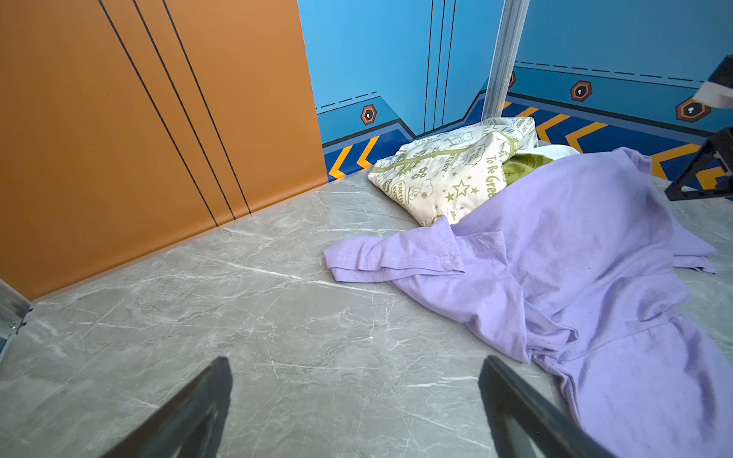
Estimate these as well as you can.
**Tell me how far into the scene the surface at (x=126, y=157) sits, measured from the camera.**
Looks like 0.431 metres.

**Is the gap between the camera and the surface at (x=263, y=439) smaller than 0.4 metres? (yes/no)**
Yes.

